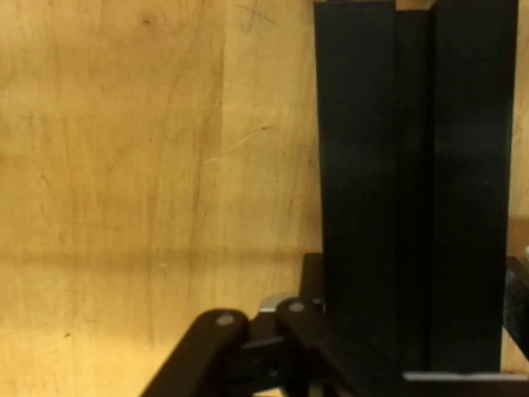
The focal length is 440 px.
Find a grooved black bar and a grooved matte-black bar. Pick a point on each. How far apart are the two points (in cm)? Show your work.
Grooved black bar: pixel (412, 20), depth ≈ 14.3 cm
Grooved matte-black bar: pixel (475, 39), depth ≈ 13.4 cm
Gap in the image plane ≈ 2.0 cm
Depth gap = 14.3 − 13.4 = 0.9 cm
Distance = √(gap in the image plane² + depth gap²) = √(2.0² + 0.9²) = 2.2 cm
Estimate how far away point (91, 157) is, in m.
0.193
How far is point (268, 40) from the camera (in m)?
0.174
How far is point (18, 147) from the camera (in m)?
0.196
